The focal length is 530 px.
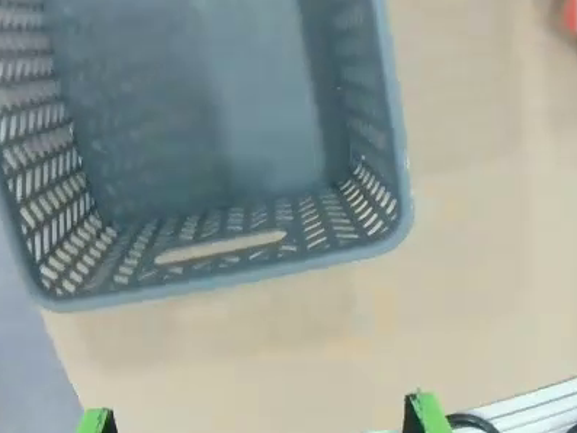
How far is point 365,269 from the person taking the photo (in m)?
0.418

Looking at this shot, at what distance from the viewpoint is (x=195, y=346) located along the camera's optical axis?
43.5cm

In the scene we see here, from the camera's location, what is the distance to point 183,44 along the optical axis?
1.179 feet

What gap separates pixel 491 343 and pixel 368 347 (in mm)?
117

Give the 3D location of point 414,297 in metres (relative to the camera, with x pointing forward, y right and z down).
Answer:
(0.428, 0.106, 0.066)

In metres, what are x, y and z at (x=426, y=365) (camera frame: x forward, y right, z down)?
(0.449, 0.125, 0.132)

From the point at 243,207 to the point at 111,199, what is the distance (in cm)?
10.3

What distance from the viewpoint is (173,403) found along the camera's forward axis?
17.81 inches

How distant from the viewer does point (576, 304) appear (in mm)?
438

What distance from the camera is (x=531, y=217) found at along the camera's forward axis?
41.1 centimetres

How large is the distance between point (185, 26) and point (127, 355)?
0.279 metres

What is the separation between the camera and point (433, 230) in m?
0.411

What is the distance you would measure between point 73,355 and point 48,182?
0.192 metres

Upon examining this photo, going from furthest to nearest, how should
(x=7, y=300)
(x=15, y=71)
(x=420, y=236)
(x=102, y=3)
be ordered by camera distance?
(x=7, y=300), (x=420, y=236), (x=102, y=3), (x=15, y=71)

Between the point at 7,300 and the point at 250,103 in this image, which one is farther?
the point at 7,300

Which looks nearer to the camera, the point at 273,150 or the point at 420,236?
the point at 273,150

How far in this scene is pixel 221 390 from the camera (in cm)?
44.9

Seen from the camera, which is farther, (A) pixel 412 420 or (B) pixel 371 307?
(B) pixel 371 307

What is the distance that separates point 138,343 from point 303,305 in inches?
5.75

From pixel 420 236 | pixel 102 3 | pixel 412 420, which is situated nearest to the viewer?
pixel 412 420

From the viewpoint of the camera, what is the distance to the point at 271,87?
37.2 centimetres

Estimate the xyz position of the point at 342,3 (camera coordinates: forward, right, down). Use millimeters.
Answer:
(310, 35, -133)

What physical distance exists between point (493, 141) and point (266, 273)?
0.736ft
